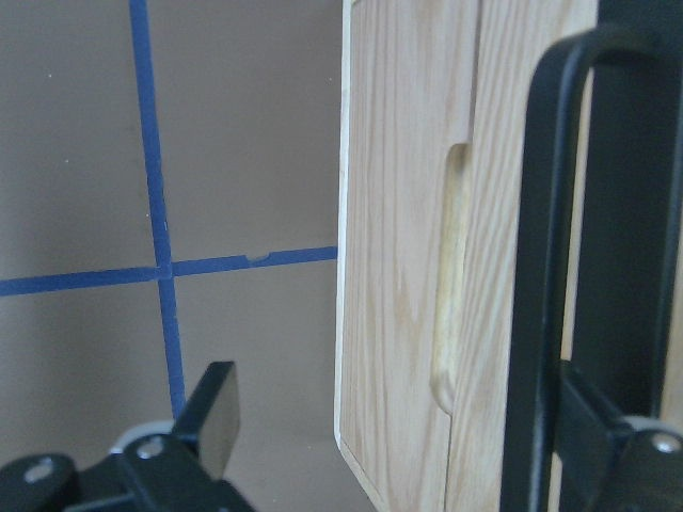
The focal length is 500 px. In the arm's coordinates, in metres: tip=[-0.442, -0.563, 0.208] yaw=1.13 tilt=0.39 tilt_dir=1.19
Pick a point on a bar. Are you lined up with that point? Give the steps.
Bar: pixel (539, 319)
Going straight down, the gripper lands at: (261, 261)
Gap right in the picture ≈ 0.028 m
Gap up in the picture ≈ 0.025 m (as if seen from straight overhead; perspective puts the point's pixel below the landing spot)
Picture right, in the arm's axes = (cos(yaw), sin(yaw)) = (cos(1.13), sin(1.13)) = (0.427, 0.904)
Picture up, in the arm's axes = (-sin(yaw), cos(yaw)) = (-0.904, 0.427)
Move = gap right * picture right + gap up * picture up = 0.028 * (0.427, 0.904) + 0.025 * (-0.904, 0.427) = (-0.011, 0.036) m
Target = tip + move = (-0.442, -0.563) + (-0.011, 0.036) = (-0.453, -0.527) m
Length of the move = sqrt((-0.011)^2 + 0.036^2) = 0.038 m
Lined up (within 0.02 m)? 0.038 >= 0.02, so no
